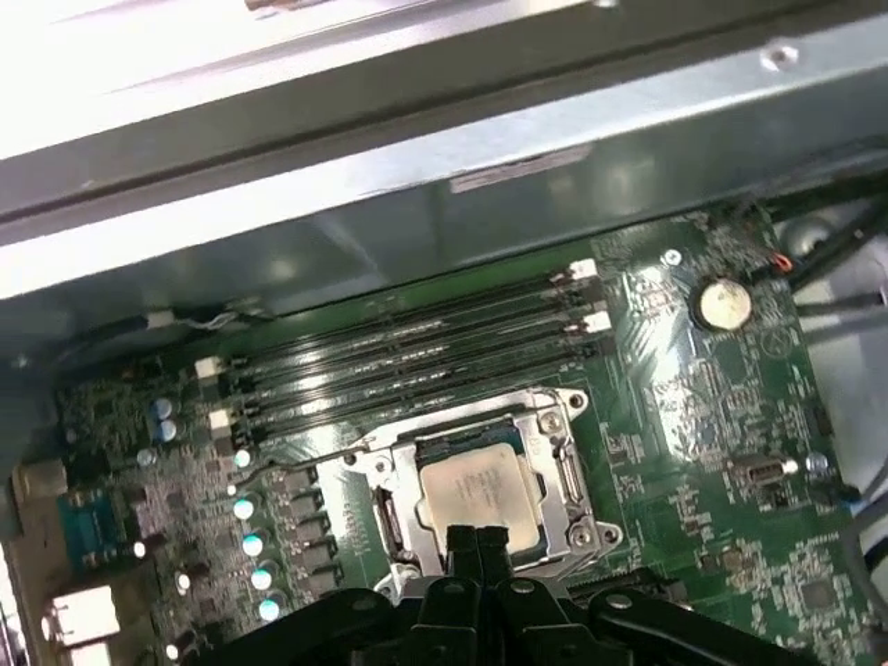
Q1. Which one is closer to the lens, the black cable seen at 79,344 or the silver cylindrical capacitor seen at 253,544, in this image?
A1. the black cable

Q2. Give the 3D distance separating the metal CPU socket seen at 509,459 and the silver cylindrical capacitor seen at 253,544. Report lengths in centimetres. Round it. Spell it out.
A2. eleven centimetres

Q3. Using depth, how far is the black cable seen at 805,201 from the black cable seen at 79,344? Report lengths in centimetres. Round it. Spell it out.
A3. twenty-eight centimetres

